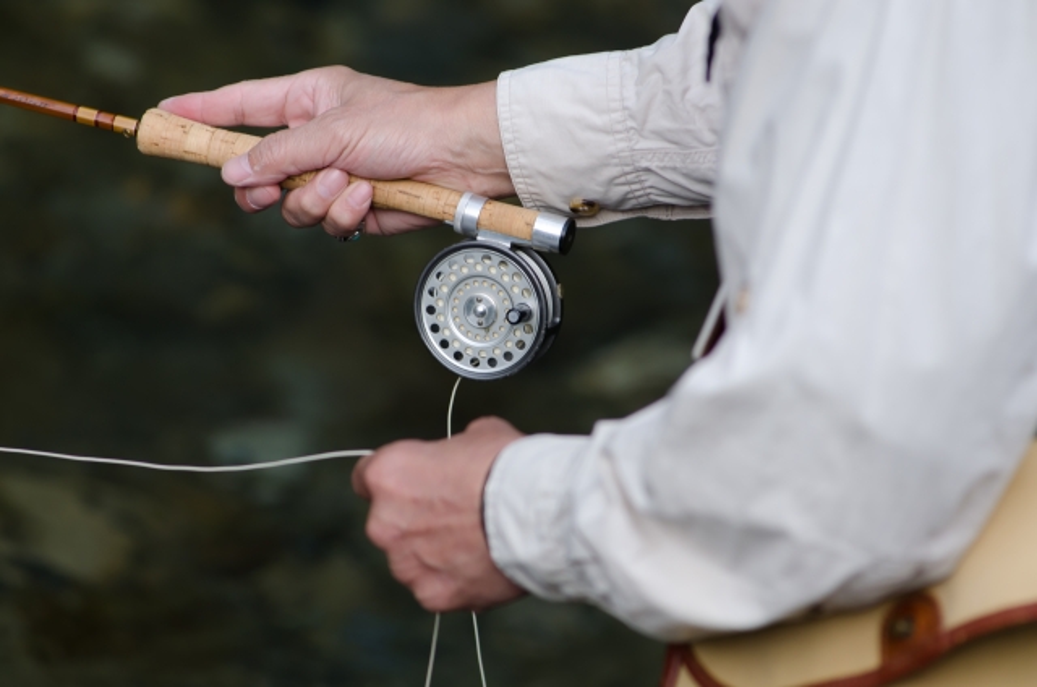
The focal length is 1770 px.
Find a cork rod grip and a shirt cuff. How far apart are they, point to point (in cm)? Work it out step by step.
Cork rod grip: pixel (386, 195), depth ≈ 111.5 cm
Shirt cuff: pixel (533, 514), depth ≈ 85.0 cm
Gap in the image plane ≈ 19.8 cm
Depth gap = 111.5 - 85.0 = 26.5 cm
Distance = sqrt(gap in the image plane^2 + depth gap^2) = sqrt(19.8^2 + 26.5^2) = 33.1 cm
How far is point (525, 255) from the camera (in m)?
1.049
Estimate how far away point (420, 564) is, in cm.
90.5
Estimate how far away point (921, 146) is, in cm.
76.5
